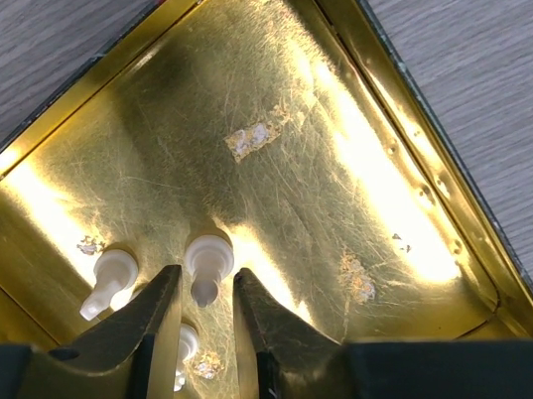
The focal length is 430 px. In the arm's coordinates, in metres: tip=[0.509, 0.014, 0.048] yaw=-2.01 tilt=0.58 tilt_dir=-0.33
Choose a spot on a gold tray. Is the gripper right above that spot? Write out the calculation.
Gold tray: pixel (245, 128)
Spot straight below the gripper: (204, 275)
Error right in the image ≈ 0.014 m
Error up in the image ≈ 0.048 m
Image right, in the arm's axes = (cos(yaw), sin(yaw)) = (cos(-2.01), sin(-2.01)) = (-0.425, -0.905)
Image up, in the arm's axes = (-sin(yaw), cos(yaw)) = (0.905, -0.425)
Move = error right × image right + error up × image up = 0.014 × (-0.425, -0.905) + 0.048 × (0.905, -0.425) = (0.037, -0.033) m
New position = tip + move = (0.509, 0.014) + (0.037, -0.033) = (0.546, -0.019) m
Length of the move = √(0.037² + (-0.033)²) = 0.050 m
Lined up (within 0.02 m)? 0.050 ≥ 0.02, so no
